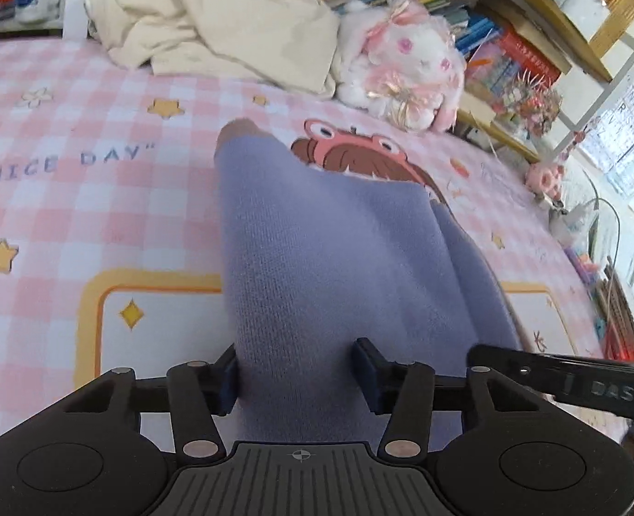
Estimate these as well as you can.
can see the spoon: No
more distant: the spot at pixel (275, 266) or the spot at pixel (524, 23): spot at pixel (524, 23)
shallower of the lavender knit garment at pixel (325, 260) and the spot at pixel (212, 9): lavender knit garment at pixel (325, 260)
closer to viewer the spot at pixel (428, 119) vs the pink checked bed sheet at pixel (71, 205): pink checked bed sheet at pixel (71, 205)
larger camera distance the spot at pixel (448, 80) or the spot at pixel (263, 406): spot at pixel (448, 80)
